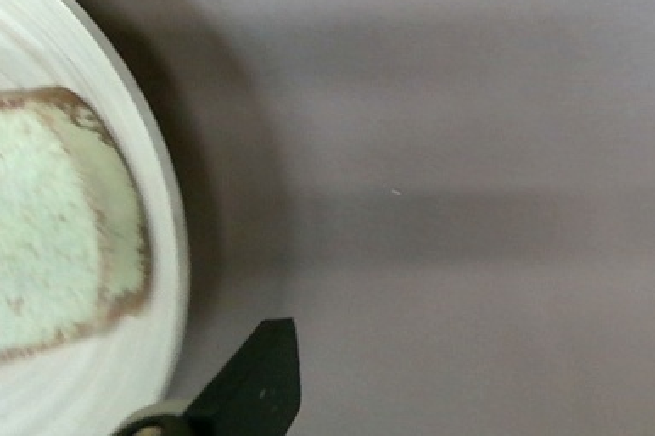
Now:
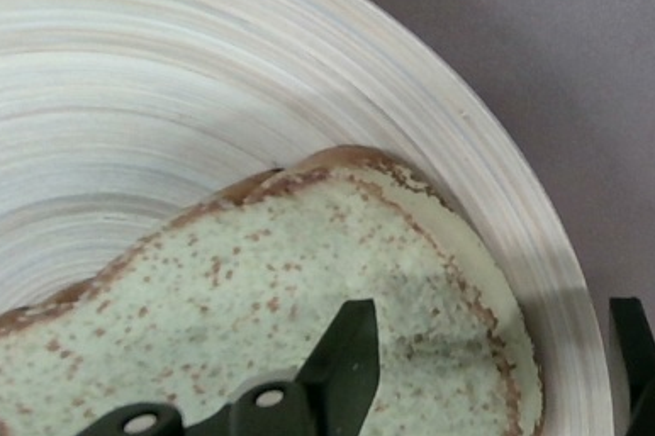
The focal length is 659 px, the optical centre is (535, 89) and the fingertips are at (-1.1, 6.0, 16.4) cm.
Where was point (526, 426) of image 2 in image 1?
[113, 288]
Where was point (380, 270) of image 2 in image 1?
[45, 170]
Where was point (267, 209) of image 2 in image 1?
out of view
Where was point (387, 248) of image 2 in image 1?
[50, 158]
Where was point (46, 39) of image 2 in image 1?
out of view
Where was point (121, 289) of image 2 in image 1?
out of view
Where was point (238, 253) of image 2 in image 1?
out of view
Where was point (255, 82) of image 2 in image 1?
[9, 32]
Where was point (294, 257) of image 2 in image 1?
[0, 149]
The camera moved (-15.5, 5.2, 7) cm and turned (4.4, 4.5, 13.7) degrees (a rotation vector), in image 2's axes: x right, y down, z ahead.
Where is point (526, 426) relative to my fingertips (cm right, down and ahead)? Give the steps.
Match in image 1: (113, 288)
Lens distortion: small
Without the rotation = (113, 288) rotated by (-4.4, -4.5, -13.7) degrees = (93, 467)
Shift in x = 93 - 526 = -433 px
Pixels from centre = 93 - 535 = -442 px
Depth = (focal length · move right - pixels from centre · move ahead) / shift = (659 · (-15.5) - (-442) · 7) / (-433) = (-10214.5 - (-3094)) / (-433) = -7120.5 / (-433) = 16.4 cm
Right of the camera = (x - centre x) · depth / focal length = (526 - 535) · 16.4 / 659 = -0.2 cm
Down from the camera = (y - centre y) · depth / focal length = (426 - 89) · 16.4 / 659 = 8.4 cm
Offset = (right, down, depth) - fingertips = (-0.2, 8.4, 16.4) - (-1.1, 6.0, 16.4) = (0.9, 2.4, 0.0) cm
Between the fingers? no
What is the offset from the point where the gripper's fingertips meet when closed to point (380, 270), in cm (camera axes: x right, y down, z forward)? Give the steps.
Match in image 1: (45, 170)
Lens distortion: small
Without the rotation = (45, 170) rotated by (-4.4, -4.5, -13.7) degrees = (-8, 359)
Shift in x = -8 - 380 = -388 px
Pixels from centre = -8 - 535 = -543 px
Depth = (focal length · move right - pixels from centre · move ahead) / shift = (659 · (-15.5) - (-543) · 7) / (-388) = (-10214.5 - (-3801)) / (-388) = -6413.5 / (-388) = 16.5 cm
Right of the camera = (x - centre x) · depth / focal length = (380 - 535) · 16.5 / 659 = -3.9 cm
Down from the camera = (y - centre y) · depth / focal length = (270 - 89) · 16.5 / 659 = 4.5 cm
Offset = (right, down, depth) - fingertips = (-3.9, 4.5, 16.5) - (-1.1, 6.0, 16.4) = (-2.8, -1.5, 0.1) cm
Between the fingers? maybe
